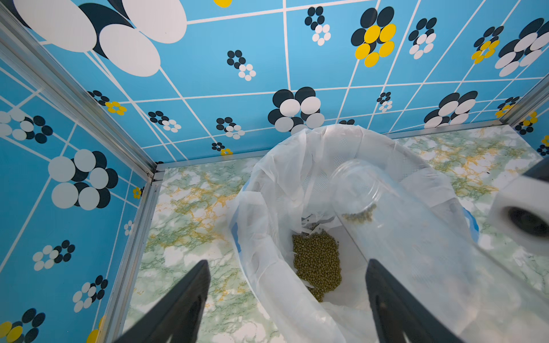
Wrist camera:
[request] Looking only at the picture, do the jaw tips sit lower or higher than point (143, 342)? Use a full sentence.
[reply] In the picture, the jaw tips appear higher than point (143, 342).
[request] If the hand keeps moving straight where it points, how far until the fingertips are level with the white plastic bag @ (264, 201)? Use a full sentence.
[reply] Ignoring sideways offset, the white plastic bag @ (264, 201) is ahead of the fingertips along the approach axis by 11.2 centimetres.
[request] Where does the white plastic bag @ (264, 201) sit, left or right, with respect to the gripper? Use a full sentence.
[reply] Compared with the jaws, the white plastic bag @ (264, 201) is off to the left.
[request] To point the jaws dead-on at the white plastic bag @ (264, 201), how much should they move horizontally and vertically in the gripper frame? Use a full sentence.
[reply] The alignment correction needed for the white plastic bag @ (264, 201) in the tool frame is 2.2 centimetres left and 4.9 centimetres down.
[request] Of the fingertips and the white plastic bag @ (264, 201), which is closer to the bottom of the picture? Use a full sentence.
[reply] The fingertips are nearer the bottom of the picture than the white plastic bag @ (264, 201).
